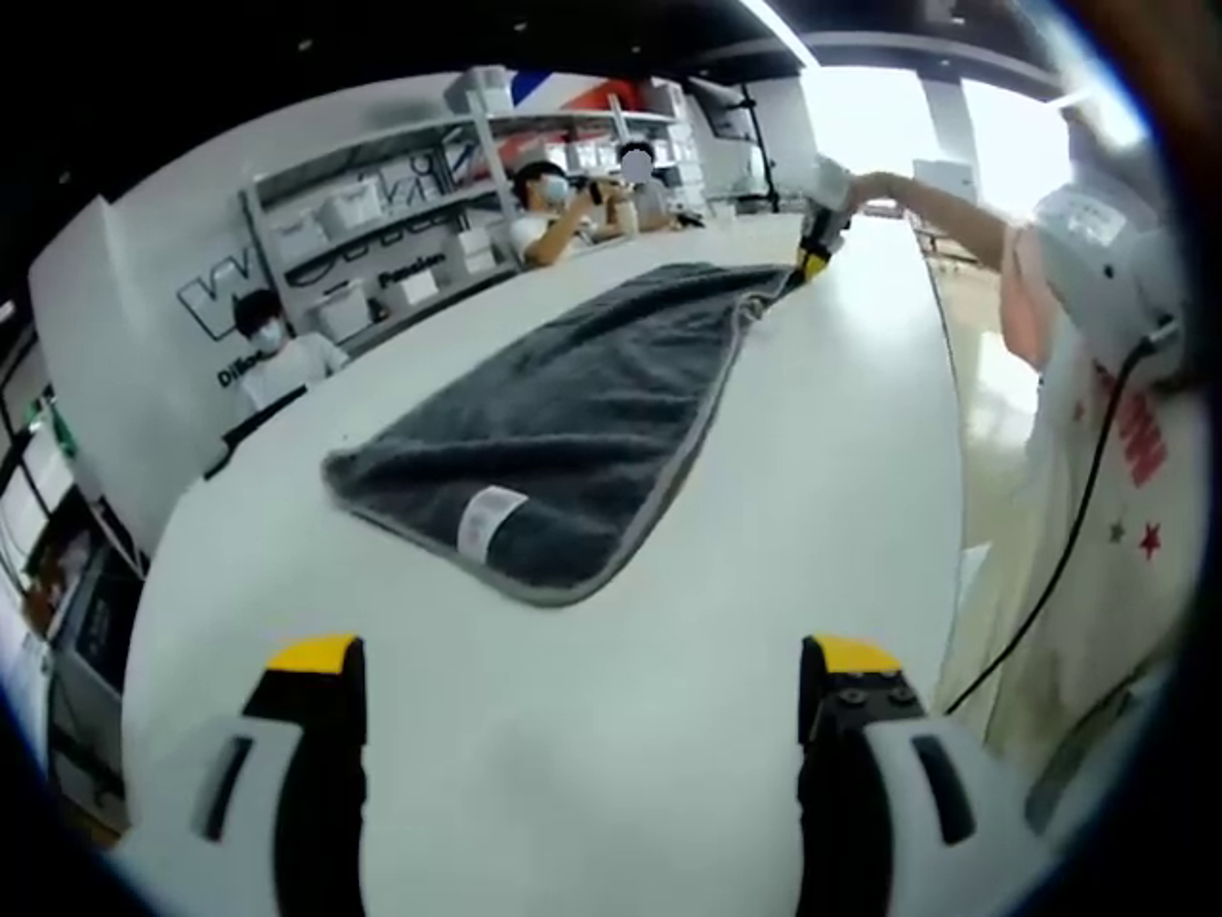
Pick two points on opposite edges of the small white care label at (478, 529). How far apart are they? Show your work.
Real span: about 4.8 cm
Edges: (462, 554), (504, 490)
Apparent span = sqrt((504 - 462)^2 + (554 - 490)^2) = 77 px
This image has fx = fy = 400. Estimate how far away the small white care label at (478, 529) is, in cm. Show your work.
Distance = focal length * real span / apparent span = 400 * 4.8 / 77 = 24.9 cm
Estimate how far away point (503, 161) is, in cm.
300.2
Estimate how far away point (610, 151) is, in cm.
311.6
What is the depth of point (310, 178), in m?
1.61
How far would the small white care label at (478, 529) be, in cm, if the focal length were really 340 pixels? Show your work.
Distance = focal length * real span / apparent span = 340 * 4.8 / 77 = 21.2 cm
